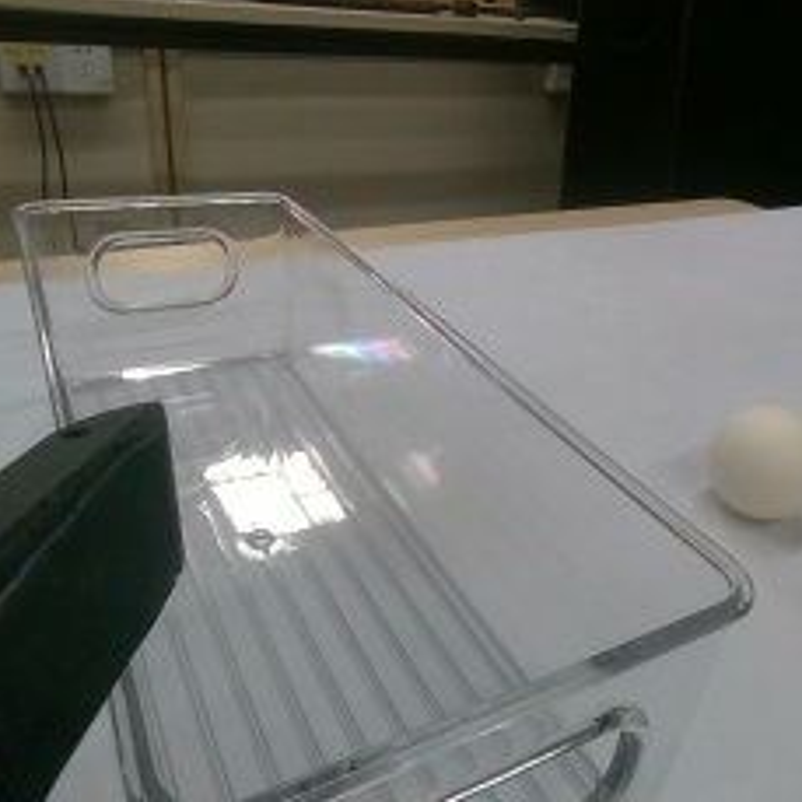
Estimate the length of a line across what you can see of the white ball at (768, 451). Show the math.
Actual size ≈ 3.8 cm
Edge pixels: (768, 408), (768, 520)
Size in the image = 520 - 408 = 112 px
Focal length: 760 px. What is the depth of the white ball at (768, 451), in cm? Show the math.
Depth = focal length * actual size / size in the image = 760 * 3.8 / 112 = 25.8 cm
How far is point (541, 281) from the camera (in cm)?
46.1
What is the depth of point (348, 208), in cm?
172.1
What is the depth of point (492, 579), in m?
0.220
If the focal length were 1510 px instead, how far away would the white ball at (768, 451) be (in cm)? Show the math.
Depth = focal length * actual size / size in the image = 1510 * 3.8 / 112 = 51.2 cm
